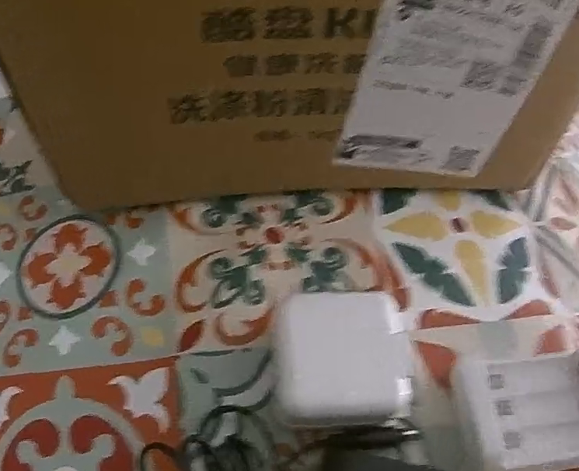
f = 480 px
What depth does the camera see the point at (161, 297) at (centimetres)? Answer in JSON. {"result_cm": 19.1}
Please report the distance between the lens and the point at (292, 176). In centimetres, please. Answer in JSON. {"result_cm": 21.0}
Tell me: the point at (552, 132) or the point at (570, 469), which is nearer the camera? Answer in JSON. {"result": "point at (570, 469)"}
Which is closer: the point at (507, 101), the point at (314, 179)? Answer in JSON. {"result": "point at (507, 101)"}
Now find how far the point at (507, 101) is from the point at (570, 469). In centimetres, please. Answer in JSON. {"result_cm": 15.4}
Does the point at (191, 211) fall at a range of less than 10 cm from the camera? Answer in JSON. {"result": false}
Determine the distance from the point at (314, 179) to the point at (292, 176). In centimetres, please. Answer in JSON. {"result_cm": 1.1}
